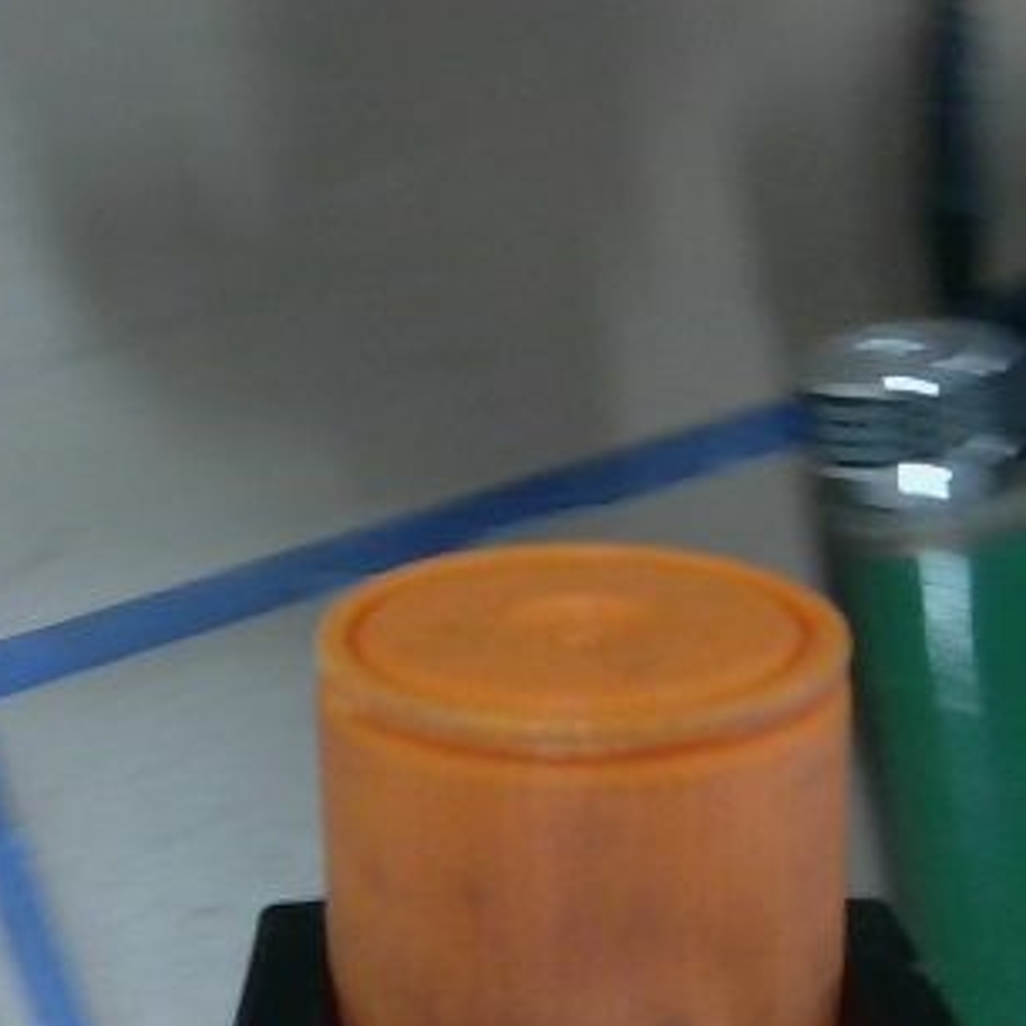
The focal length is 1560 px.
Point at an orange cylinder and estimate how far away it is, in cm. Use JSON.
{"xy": [587, 745], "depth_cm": 11.8}
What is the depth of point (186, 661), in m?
0.276
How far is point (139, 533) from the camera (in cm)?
26.9
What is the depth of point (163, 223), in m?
0.256
